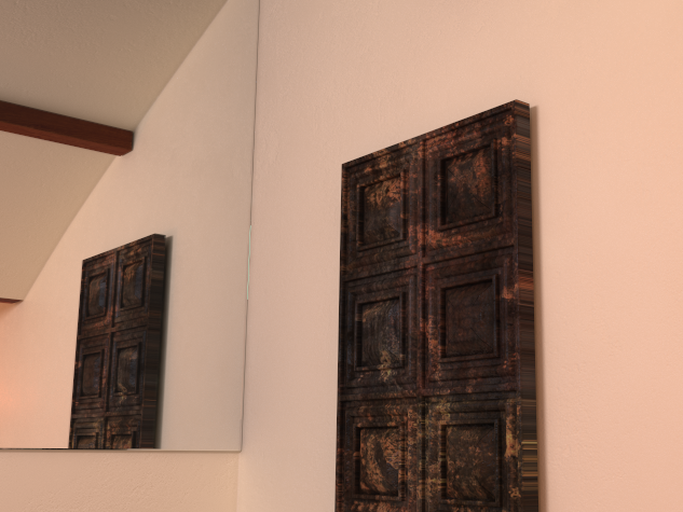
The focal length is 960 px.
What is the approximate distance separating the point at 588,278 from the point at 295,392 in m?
1.08

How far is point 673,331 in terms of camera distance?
1.77 metres

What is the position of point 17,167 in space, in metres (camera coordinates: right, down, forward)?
(-0.87, -0.24, 2.67)

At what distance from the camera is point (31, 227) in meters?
2.66

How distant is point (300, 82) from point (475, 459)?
1435 mm

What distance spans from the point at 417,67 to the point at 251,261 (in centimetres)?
87

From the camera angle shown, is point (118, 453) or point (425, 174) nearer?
point (425, 174)

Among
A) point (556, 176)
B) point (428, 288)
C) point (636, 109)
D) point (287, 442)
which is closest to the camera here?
point (636, 109)

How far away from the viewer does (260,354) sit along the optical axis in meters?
2.92

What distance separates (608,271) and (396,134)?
837 mm

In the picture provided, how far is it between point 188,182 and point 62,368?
0.69 m

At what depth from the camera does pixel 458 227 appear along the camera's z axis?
2222mm

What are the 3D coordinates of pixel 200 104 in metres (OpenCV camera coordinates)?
(-0.44, -0.48, 3.06)

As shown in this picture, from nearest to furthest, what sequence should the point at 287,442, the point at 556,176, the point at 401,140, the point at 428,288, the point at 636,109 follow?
the point at 636,109, the point at 556,176, the point at 428,288, the point at 401,140, the point at 287,442

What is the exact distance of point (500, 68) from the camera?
229 cm

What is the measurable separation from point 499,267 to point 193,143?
4.20 ft

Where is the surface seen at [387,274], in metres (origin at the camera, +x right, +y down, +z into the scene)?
(0.12, 0.05, 2.40)

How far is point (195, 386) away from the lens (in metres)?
2.86

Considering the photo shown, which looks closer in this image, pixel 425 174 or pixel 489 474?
pixel 489 474

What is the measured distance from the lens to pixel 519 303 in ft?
6.60

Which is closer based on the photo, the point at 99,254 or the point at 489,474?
the point at 489,474

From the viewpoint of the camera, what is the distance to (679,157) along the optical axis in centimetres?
183

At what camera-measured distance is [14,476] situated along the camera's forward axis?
2.52 metres
